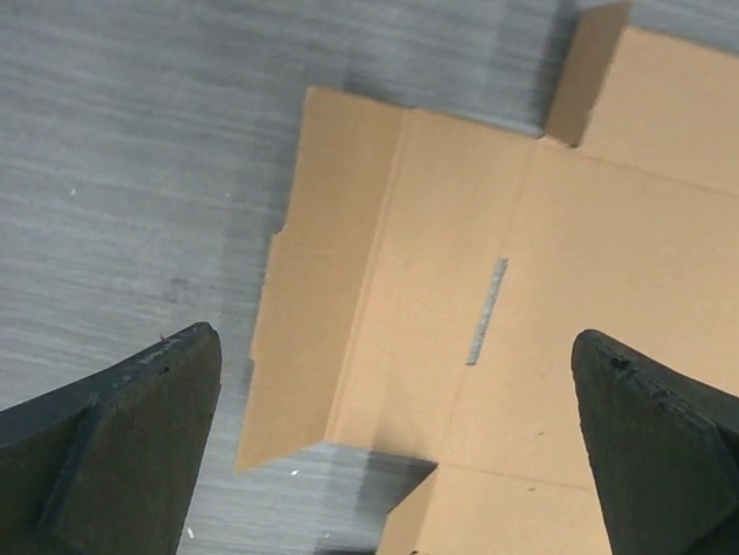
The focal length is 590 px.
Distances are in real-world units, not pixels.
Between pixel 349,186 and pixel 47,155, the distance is 0.14 m.
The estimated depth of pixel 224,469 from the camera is 0.32 m.
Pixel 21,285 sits 0.29 m from the camera.
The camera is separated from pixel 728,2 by 0.26 m.
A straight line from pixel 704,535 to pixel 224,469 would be 0.28 m long.
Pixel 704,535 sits 0.08 m from the camera.
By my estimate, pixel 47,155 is 0.27 m from the camera.
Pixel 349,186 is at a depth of 0.26 m.
